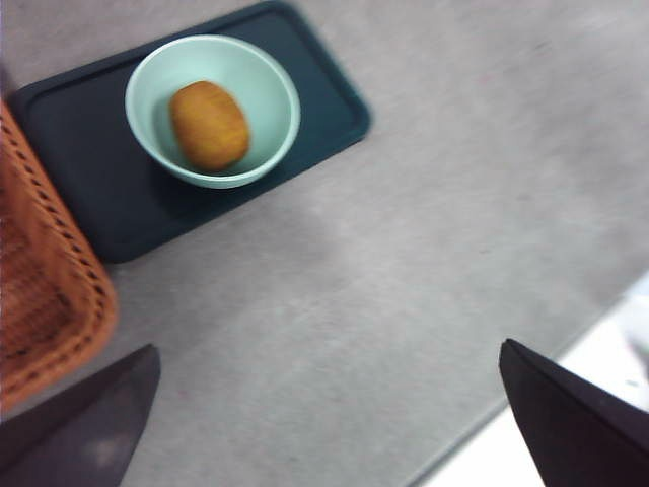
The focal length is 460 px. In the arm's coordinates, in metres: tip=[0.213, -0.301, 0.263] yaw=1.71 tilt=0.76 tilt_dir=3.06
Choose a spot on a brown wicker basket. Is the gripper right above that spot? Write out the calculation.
Brown wicker basket: pixel (57, 294)
Spot straight below the gripper: (267, 402)
Gap right in the image ≈ -0.148 m
Gap up in the image ≈ 0.068 m
Image right, in the arm's axes = (cos(yaw), sin(yaw)) = (cos(1.71), sin(1.71)) = (-0.139, 0.990)
Image up, in the arm's axes = (-sin(yaw), cos(yaw)) = (-0.990, -0.139)
Move = gap right × image right + gap up × image up = -0.148 × (-0.139, 0.990) + 0.068 × (-0.990, -0.139) = (-0.047, -0.156) m
Goal = tip + move = (0.213, -0.301) + (-0.047, -0.156) = (0.166, -0.457) m
Distance to move = √((-0.047)² + (-0.156)²) = 0.163 m
Lined up (within 0.02 m)? 0.163 ≥ 0.02, so no
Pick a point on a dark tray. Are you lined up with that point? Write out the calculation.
Dark tray: pixel (129, 207)
Spot straight below the gripper: (267, 402)
Gap right in the image ≈ -0.114 m
Gap up in the image ≈ 0.143 m
Image right, in the arm's axes = (cos(yaw), sin(yaw)) = (cos(1.71), sin(1.71)) = (-0.139, 0.990)
Image up, in the arm's axes = (-sin(yaw), cos(yaw)) = (-0.990, -0.139)
Move = gap right × image right + gap up × image up = -0.114 × (-0.139, 0.990) + 0.143 × (-0.990, -0.139) = (-0.126, -0.133) m
Goal = tip + move = (0.213, -0.301) + (-0.126, -0.133) = (0.087, -0.434) m
Distance to move = √((-0.126)² + (-0.133)²) = 0.183 m
Lined up (within 0.02 m)? 0.183 ≥ 0.02, so no
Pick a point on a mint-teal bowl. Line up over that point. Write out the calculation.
Mint-teal bowl: pixel (226, 61)
Spot straight below the gripper: (267, 402)
Gap right in the image ≈ -0.049 m
Gap up in the image ≈ 0.259 m
Image right, in the arm's axes = (cos(yaw), sin(yaw)) = (cos(1.71), sin(1.71)) = (-0.139, 0.990)
Image up, in the arm's axes = (-sin(yaw), cos(yaw)) = (-0.990, -0.139)
Move = gap right × image right + gap up × image up = -0.049 × (-0.139, 0.990) + 0.259 × (-0.990, -0.139) = (-0.250, -0.085) m
Goal = tip + move = (0.213, -0.301) + (-0.250, -0.085) = (-0.037, -0.386) m
Distance to move = √((-0.250)² + (-0.085)²) = 0.264 m
Lined up to begin with (within 0.02 m)? 0.264 ≥ 0.02, so no
